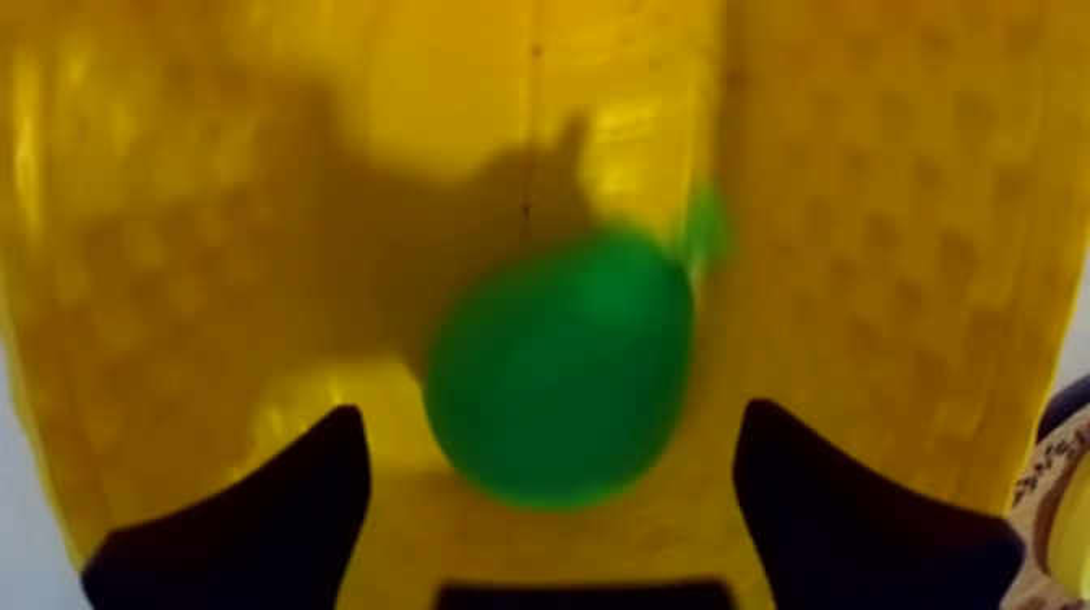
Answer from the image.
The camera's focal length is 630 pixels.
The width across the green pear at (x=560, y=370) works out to 8.8 cm.
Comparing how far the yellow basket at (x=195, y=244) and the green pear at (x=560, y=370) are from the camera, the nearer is the yellow basket.
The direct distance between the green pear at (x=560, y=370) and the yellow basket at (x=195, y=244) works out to 10.7 cm.
